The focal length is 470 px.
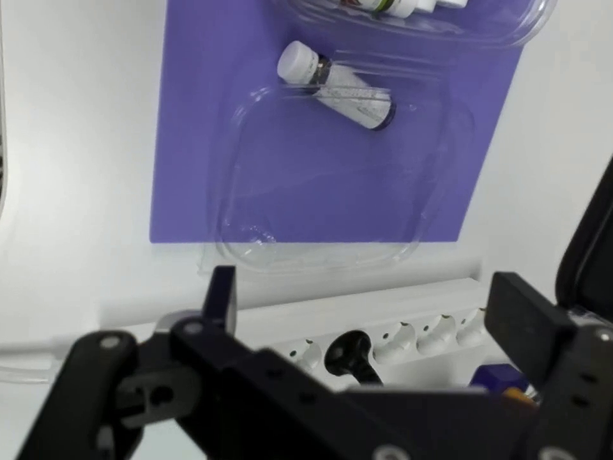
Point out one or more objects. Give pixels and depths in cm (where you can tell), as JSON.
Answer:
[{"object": "clear lid", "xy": [324, 182]}, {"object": "bowl", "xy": [460, 34], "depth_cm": 32.9}]

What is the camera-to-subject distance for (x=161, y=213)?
283 mm

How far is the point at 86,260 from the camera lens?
0.899 feet

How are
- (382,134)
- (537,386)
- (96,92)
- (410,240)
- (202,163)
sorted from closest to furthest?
1. (537,386)
2. (96,92)
3. (202,163)
4. (382,134)
5. (410,240)

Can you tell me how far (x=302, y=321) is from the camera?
13.41 inches

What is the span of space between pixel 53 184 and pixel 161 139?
63 millimetres

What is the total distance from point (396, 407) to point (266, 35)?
23.2 cm

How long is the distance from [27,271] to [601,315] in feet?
1.707

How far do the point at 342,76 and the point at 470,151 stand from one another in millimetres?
152

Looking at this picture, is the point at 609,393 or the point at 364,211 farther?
the point at 364,211

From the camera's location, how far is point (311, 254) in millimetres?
354

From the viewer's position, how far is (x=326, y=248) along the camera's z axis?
358mm

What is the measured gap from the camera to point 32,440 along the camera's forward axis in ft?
0.254

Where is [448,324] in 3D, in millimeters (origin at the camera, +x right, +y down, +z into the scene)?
(119, 80, 403)

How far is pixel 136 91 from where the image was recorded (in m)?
0.249

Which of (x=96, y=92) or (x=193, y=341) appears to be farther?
(x=96, y=92)

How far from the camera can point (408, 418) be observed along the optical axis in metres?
0.090

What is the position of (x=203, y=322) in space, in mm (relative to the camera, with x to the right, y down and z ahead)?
(-26, 24, 118)
